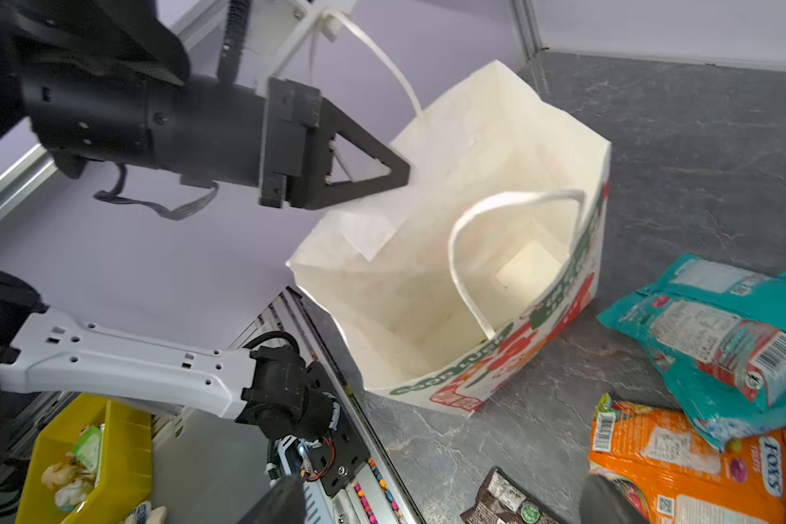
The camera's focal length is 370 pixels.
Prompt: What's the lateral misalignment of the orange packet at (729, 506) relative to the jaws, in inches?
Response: Right: 8.7 in

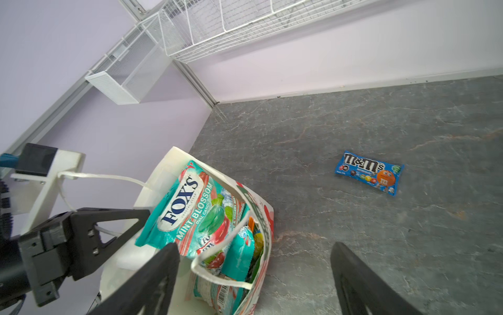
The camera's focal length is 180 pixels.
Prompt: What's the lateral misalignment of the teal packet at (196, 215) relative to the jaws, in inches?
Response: Left: 3.4 in

